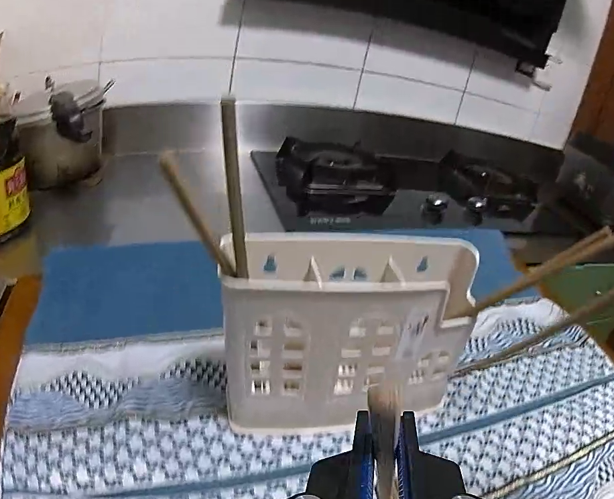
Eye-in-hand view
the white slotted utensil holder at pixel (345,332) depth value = 0.26 meters
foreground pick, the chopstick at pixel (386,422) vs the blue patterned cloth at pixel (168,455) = The chopstick
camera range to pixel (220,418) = 0.32 meters
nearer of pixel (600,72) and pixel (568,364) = Pixel (568,364)
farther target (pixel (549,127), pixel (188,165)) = Pixel (549,127)
